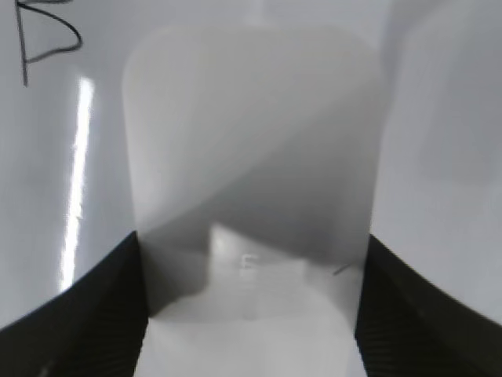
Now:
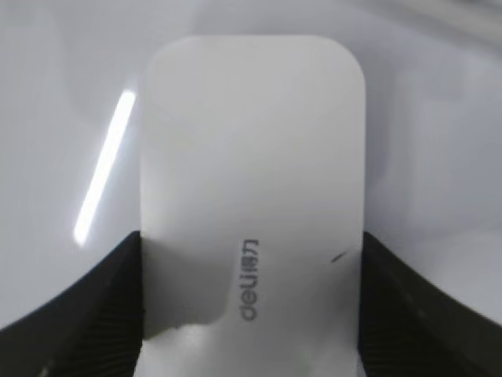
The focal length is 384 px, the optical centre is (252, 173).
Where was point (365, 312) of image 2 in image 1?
on the gripper
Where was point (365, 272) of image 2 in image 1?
on the gripper
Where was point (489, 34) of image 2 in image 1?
out of view
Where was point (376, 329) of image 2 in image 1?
on the gripper
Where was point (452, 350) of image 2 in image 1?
on the gripper
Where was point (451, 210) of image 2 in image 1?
out of view
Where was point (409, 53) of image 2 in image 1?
out of view
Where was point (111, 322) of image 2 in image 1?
on the gripper
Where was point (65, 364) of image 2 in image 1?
on the gripper
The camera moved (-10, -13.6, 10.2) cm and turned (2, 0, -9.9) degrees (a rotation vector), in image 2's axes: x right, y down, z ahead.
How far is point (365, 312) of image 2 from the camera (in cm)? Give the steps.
In image 1: it moves with the camera, so can't triangulate
Depth ≈ 10.0 cm
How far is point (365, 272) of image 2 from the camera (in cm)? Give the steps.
In image 1: it moves with the camera, so can't triangulate
Depth ≈ 10.1 cm
